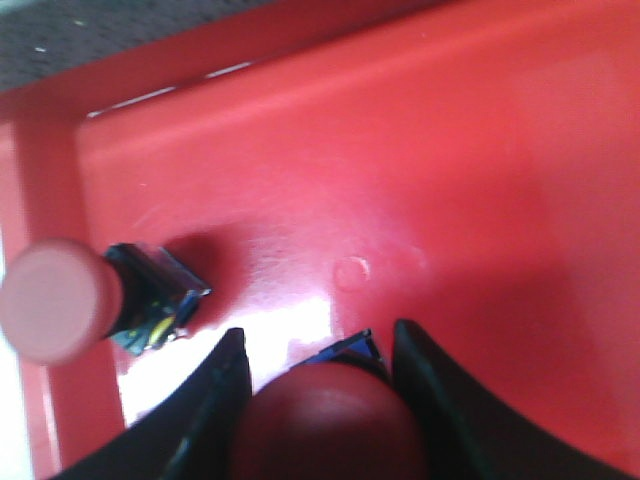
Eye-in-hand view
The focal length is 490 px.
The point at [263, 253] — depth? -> The depth is 0.217 metres.
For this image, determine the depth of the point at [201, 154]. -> It's about 0.228 metres away.
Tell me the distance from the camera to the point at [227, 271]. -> 0.218 metres.
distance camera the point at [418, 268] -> Close to 0.206 metres.
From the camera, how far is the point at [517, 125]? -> 0.207 metres from the camera.
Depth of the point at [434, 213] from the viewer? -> I'd estimate 0.208 metres.
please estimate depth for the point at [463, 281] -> Somewhere near 0.202 metres.
